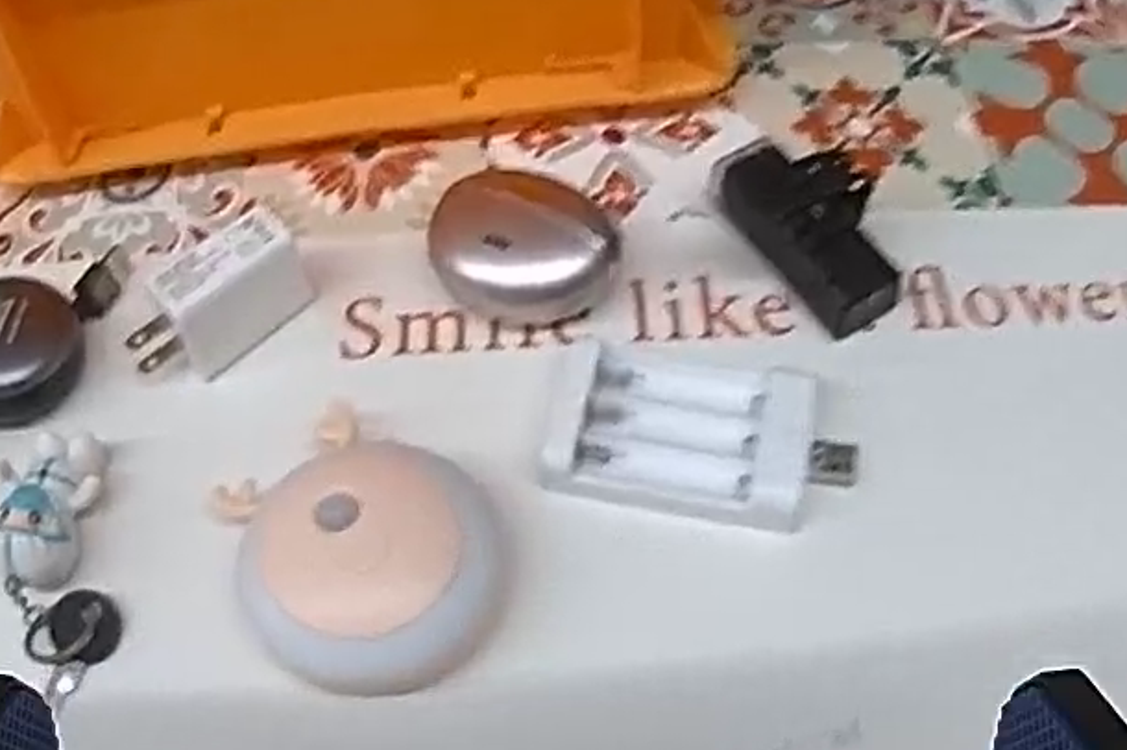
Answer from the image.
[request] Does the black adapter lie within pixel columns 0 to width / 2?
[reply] no
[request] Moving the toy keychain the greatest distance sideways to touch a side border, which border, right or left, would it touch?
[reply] right
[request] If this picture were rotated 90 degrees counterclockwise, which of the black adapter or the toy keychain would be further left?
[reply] the black adapter
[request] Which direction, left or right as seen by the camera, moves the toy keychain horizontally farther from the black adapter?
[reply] left
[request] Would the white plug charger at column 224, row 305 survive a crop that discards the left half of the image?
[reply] no
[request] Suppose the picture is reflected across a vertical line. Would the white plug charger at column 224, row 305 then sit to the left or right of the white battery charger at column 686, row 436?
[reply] right
